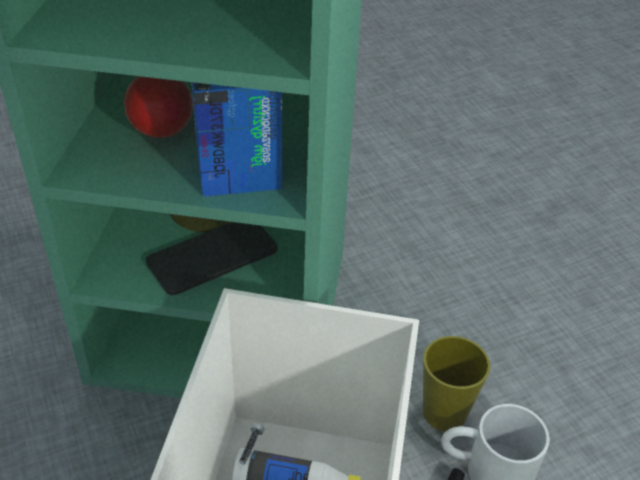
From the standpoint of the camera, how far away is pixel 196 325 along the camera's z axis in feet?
3.443

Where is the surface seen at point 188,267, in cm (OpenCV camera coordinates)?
(-14.8, 3.1, 90.3)

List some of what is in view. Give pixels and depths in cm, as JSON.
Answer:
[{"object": "cup", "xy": [453, 370], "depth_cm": 96.8}, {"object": "bolt", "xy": [247, 451], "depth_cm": 86.8}]

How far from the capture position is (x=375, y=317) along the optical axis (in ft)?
2.615

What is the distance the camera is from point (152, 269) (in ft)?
2.953

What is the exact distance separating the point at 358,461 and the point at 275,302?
24.0cm

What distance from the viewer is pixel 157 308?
873 mm

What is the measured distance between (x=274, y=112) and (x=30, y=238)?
0.609 metres

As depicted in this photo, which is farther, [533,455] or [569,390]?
[569,390]

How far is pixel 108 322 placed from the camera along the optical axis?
1.016 meters

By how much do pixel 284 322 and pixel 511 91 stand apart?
2.891 feet

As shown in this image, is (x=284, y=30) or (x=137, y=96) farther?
(x=137, y=96)

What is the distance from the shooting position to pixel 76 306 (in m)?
0.903

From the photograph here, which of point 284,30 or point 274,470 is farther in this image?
point 274,470

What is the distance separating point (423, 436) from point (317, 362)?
0.186 m

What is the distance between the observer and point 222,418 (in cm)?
88.5

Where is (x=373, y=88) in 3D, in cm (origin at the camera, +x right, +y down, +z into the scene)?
(10.1, -28.6, 151.2)

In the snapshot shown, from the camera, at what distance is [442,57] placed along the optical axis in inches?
63.21
